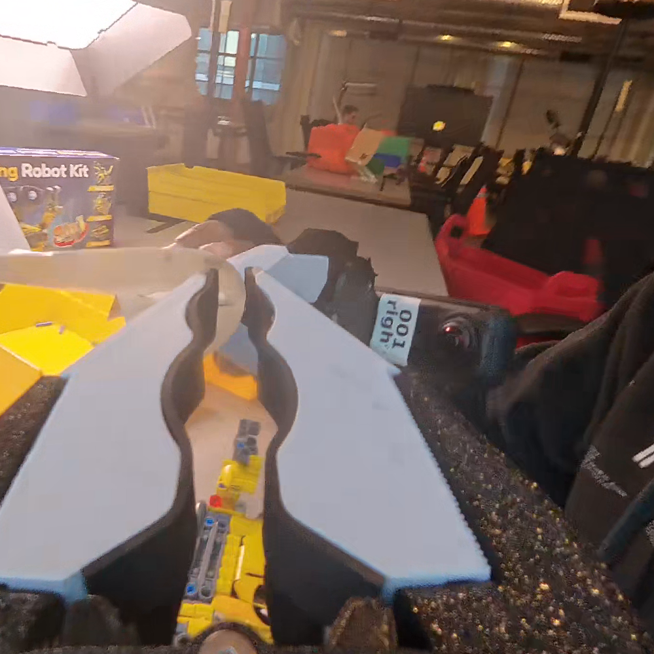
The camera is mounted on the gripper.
### How far are the kit box near 63,197 and the spot at 15,533 from each other in millimetres? Answer in a sentence.
Measured point to point, the kit box near 63,197 and the spot at 15,533 are 782 millimeters apart.

### What is the depth value of the kit box near 63,197 in millimetres? Answer in a sentence.
Measured from the camera, the kit box near 63,197 is 725 millimeters away.

### Depth reading at the spot at 296,415 in millimetres? Answer in a sentence.
The range from the camera to the spot at 296,415 is 88 millimeters.

### The spot at 364,199 — depth in millimetres? Answer in a sentence.
Relative to the camera, the spot at 364,199 sits at a depth of 2923 millimeters.

### From the camera, how far is the spot at 550,284 in millimetres? Answer in a sentence.
The range from the camera to the spot at 550,284 is 1227 millimeters.

### Please estimate how far the spot at 309,577 lies from the spot at 484,558. Answer in millimetres. Answer in a sentence.
The segment joining the spot at 309,577 and the spot at 484,558 has a length of 23 millimeters.

### Camera distance of the spot at 432,539 in millimetres? Answer in a sentence.
The spot at 432,539 appears at a camera distance of 71 millimeters.

### Estimate the camera's range to the spot at 309,577. Answer in millimetres. Answer in a sentence.
The range from the camera to the spot at 309,577 is 73 millimeters.

